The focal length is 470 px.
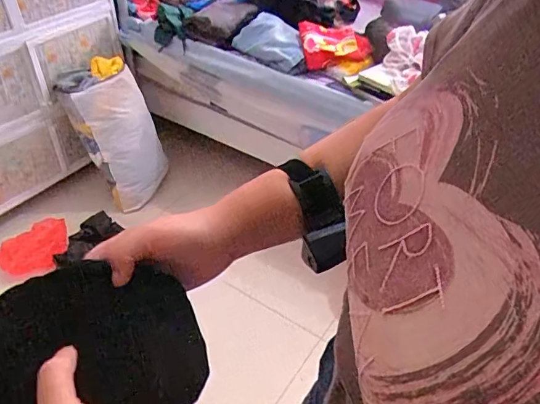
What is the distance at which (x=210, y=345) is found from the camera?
4.228ft

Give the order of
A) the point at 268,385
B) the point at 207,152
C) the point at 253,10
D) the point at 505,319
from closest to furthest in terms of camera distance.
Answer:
the point at 505,319 < the point at 268,385 < the point at 253,10 < the point at 207,152

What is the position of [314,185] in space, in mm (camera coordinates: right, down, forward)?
(40, -16, 427)

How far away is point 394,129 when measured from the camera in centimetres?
27.4

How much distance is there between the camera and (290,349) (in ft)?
4.487

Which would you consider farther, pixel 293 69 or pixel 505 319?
pixel 293 69

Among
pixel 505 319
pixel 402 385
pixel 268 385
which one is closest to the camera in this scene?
pixel 505 319

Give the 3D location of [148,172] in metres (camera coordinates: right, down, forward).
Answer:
(-0.423, -0.102, 1.624)

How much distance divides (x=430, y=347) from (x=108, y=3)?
1.614 meters

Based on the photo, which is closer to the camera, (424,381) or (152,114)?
(424,381)

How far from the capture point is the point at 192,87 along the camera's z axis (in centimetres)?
161.8

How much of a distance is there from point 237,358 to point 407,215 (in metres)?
1.176

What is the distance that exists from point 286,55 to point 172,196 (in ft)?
2.268

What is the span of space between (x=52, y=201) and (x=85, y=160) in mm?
192

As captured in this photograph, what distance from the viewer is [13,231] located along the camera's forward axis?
1616mm

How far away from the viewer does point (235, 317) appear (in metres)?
1.326

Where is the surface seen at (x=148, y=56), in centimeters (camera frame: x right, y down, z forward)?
(-42.0, -50.6, 161.4)

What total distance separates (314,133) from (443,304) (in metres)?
1.246

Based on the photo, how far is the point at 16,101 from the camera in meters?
1.455

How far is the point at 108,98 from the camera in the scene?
4.820ft

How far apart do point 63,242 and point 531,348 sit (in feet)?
4.994

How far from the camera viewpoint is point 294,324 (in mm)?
1387

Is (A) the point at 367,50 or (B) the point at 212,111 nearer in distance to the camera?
(A) the point at 367,50
